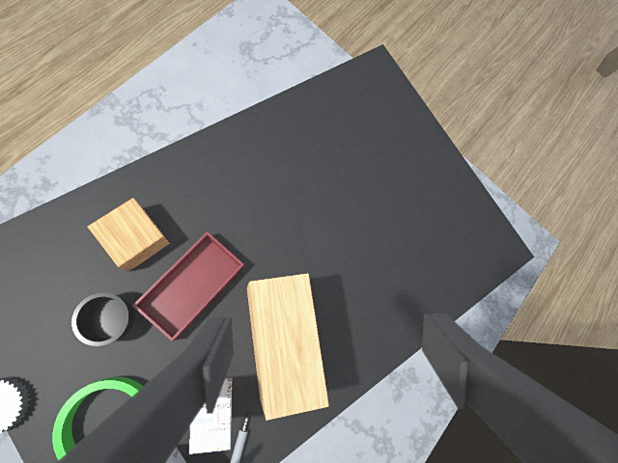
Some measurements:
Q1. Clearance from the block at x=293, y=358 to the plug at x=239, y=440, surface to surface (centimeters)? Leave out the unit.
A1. 2.2

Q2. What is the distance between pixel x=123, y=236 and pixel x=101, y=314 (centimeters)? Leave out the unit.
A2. 9.3

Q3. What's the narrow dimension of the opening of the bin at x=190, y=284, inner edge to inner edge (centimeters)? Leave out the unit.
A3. 5.4

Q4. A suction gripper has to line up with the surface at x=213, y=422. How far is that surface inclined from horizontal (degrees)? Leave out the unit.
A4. 0

